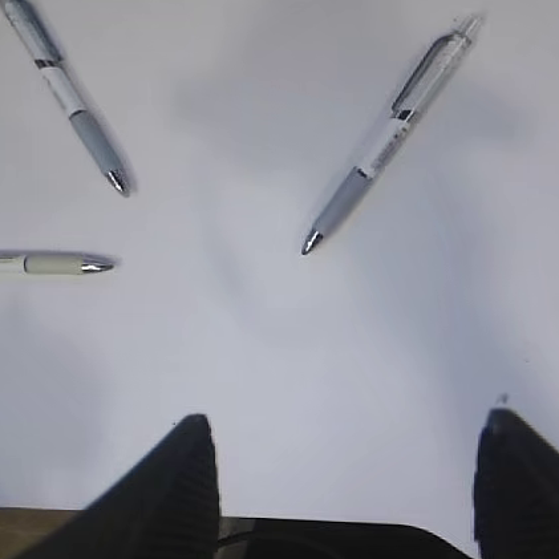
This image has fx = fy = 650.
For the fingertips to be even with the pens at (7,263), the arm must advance 27.6 cm.
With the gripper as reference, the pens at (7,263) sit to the left.
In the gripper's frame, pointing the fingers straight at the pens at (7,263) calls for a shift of 19.8 cm to the left and 7.5 cm down.
